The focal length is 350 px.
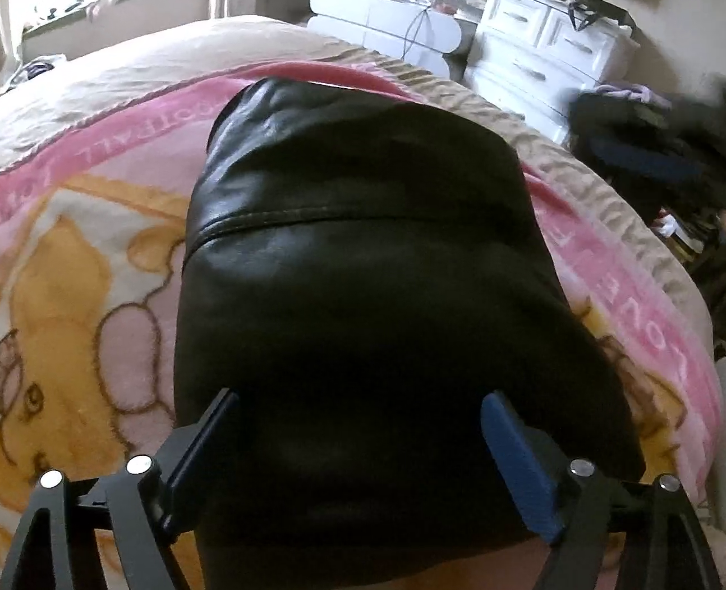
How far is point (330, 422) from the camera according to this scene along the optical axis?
4.33 inches

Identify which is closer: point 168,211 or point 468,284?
point 468,284

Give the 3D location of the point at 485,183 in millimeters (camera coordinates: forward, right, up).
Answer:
(180, 69, 64)

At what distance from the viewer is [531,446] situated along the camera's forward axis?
0.077 meters

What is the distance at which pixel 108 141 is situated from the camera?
0.330 metres

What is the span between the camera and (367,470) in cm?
10.5

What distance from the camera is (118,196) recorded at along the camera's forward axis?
27.2cm

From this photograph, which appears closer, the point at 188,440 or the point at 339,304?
the point at 188,440

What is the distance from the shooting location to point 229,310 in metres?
0.123

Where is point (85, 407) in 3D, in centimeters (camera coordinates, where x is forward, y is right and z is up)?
(15.8, -17.6, -6.9)

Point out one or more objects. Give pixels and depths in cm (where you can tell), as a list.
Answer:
- pink cartoon-bear blanket (53, 298)
- black leather garment (373, 309): 12.5 cm

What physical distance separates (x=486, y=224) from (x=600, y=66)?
1182 millimetres

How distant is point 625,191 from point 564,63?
1.666ft

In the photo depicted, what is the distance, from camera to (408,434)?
11.2cm

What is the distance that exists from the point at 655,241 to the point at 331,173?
54.8cm

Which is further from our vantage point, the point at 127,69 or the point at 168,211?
the point at 127,69

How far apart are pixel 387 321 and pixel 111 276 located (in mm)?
228

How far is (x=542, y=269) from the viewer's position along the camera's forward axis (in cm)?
16.6
